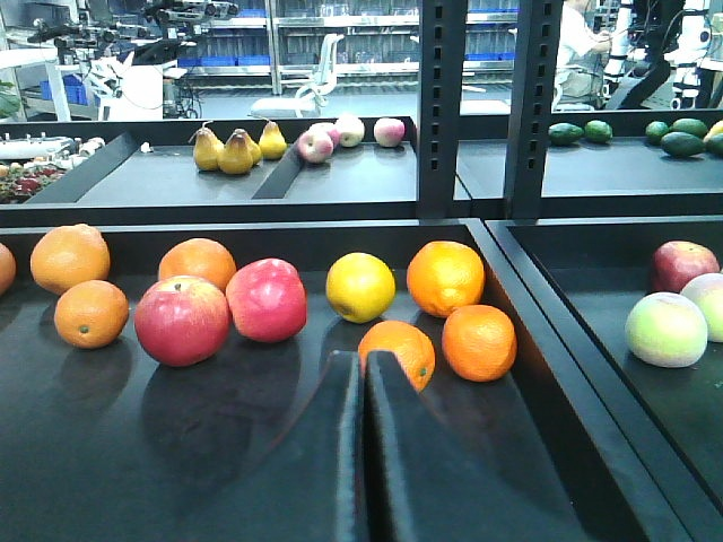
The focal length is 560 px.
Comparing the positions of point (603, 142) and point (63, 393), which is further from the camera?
point (603, 142)

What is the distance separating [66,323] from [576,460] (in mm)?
517

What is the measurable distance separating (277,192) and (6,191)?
52.7cm

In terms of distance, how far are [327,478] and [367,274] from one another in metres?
0.573

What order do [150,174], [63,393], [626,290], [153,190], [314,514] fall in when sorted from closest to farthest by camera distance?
[314,514], [63,393], [626,290], [153,190], [150,174]

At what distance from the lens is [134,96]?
3.202 meters

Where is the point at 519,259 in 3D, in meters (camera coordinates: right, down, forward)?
(0.188, 0.008, 0.689)

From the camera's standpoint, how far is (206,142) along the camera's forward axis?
1.283m

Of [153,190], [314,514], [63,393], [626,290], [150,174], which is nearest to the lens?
[314,514]

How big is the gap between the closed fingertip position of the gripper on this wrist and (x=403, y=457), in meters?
0.043

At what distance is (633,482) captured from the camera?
0.360m

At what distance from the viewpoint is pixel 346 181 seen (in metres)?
1.220

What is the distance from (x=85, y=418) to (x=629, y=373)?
533 millimetres

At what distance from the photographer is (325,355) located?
61.7 cm

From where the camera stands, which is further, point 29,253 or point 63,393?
point 29,253

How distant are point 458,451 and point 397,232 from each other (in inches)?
28.29

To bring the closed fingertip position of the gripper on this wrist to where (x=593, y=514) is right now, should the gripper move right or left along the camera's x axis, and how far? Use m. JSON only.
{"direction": "right", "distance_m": 0.157}

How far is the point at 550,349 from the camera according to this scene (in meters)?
0.502

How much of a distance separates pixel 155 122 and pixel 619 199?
45.99 inches

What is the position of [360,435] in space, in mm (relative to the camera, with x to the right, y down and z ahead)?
(-1, 33, 103)

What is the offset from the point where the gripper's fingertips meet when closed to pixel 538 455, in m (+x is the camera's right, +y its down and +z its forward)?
(0.144, 0.140, 0.353)

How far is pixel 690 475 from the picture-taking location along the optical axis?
0.363m

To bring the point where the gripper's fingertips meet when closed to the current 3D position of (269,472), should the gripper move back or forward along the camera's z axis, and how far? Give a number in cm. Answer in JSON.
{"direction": "back", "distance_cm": 4.7}

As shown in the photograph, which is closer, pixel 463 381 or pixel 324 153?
pixel 463 381

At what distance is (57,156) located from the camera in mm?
1296

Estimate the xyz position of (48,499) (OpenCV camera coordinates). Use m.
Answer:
(-0.245, 0.191, 0.436)

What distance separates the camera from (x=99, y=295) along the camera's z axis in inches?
24.55
